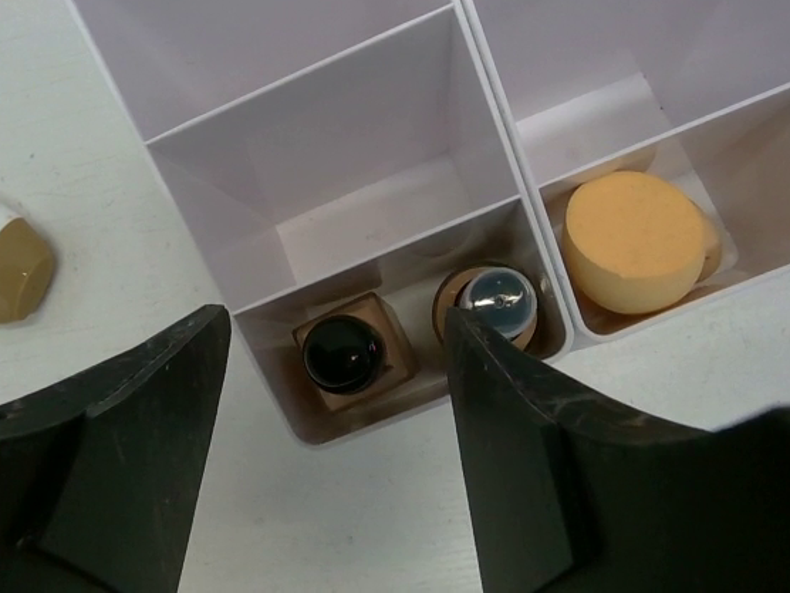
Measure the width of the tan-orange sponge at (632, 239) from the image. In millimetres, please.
41mm.
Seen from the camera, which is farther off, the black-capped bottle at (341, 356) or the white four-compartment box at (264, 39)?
The white four-compartment box.
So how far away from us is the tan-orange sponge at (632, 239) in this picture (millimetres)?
161mm.
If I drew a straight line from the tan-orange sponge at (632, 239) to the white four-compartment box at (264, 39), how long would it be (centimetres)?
13.9cm.
